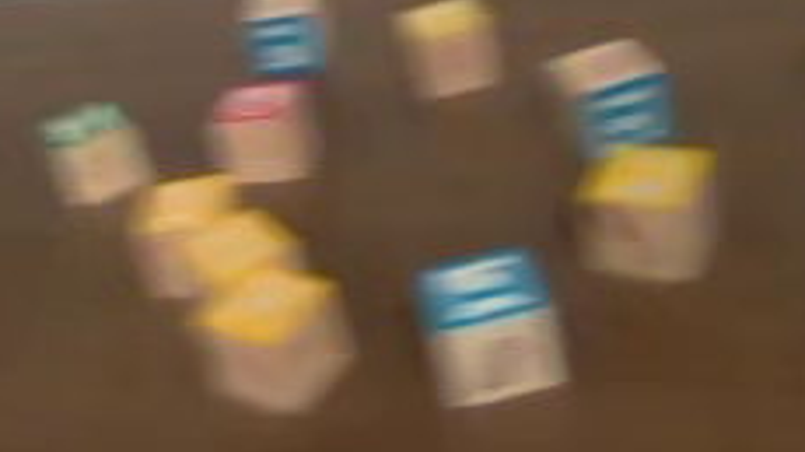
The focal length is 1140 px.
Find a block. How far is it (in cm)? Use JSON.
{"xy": [484, 299], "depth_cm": 32.8}
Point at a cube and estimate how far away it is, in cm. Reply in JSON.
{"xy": [649, 208], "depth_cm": 35.1}
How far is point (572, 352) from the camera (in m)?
0.345
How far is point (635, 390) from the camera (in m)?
0.326
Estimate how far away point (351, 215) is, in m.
0.434
